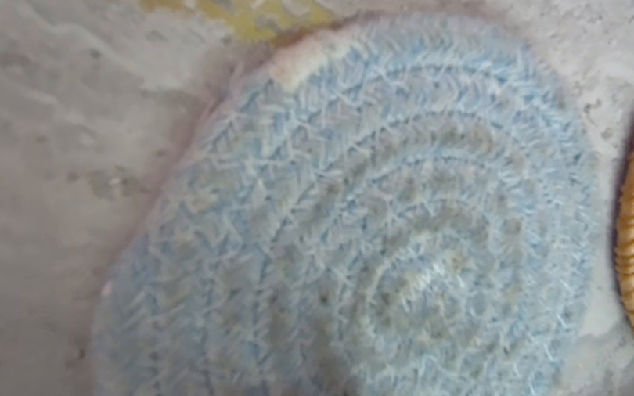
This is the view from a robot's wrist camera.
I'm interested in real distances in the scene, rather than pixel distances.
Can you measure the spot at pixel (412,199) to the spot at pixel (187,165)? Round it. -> 2 in.
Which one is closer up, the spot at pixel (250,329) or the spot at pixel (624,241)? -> The spot at pixel (250,329).
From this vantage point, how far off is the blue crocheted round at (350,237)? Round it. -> 4 in.
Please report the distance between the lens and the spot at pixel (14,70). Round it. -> 3 in.
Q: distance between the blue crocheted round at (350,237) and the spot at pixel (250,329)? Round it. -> 1 in.
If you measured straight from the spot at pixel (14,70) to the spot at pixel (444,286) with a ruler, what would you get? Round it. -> 4 in.
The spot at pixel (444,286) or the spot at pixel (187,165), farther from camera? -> The spot at pixel (444,286).
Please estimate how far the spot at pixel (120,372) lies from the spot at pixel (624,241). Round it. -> 5 in.
